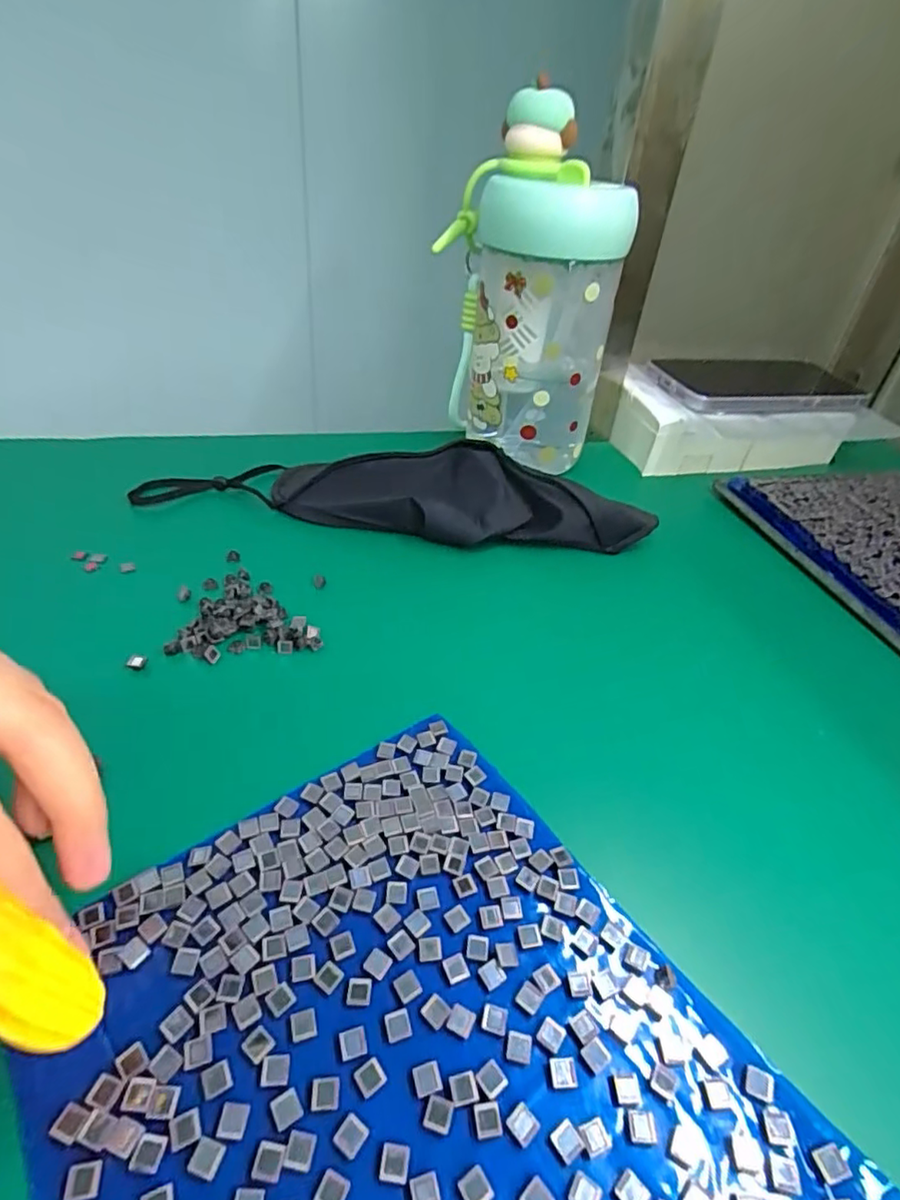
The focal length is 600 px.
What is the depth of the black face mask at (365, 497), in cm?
33.8
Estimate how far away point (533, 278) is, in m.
0.324
